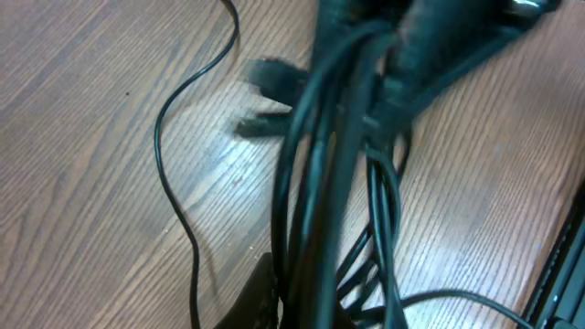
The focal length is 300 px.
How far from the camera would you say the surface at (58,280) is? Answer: 284 millimetres
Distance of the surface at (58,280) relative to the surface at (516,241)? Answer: 485 millimetres
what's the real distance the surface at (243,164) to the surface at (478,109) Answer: 291 millimetres
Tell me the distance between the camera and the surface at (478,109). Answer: 361 millimetres
